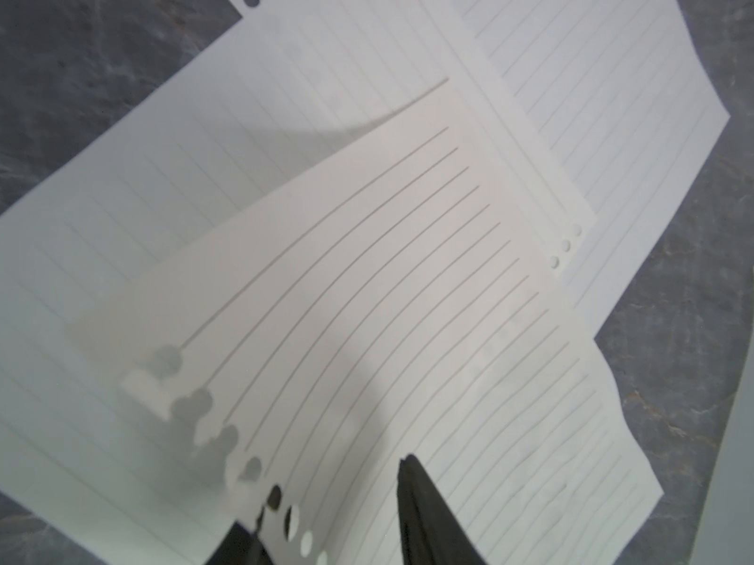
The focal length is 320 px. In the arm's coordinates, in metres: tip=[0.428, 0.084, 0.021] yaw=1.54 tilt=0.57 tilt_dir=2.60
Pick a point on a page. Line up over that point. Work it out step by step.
Page: pixel (364, 326)
Spot straight below the gripper: (336, 445)
Gap right in the image ≈ 0.010 m
Gap up in the image ≈ 0.037 m
Image right, in the arm's axes = (cos(yaw), sin(yaw)) = (cos(1.54), sin(1.54)) = (0.031, 1.000)
Image up, in the arm's axes = (-sin(yaw), cos(yaw)) = (-1.000, 0.031)
Move = gap right · image right + gap up · image up = 0.010 · (0.031, 1.000) + 0.037 · (-1.000, 0.031) = (-0.037, 0.011) m
Goal = tip + move = (0.428, 0.084) + (-0.037, 0.011) = (0.391, 0.095) m
Distance to move = √((-0.037)² + 0.011²) = 0.039 m
Lined up before the move (within 0.02 m)? 0.039 ≥ 0.02, so no
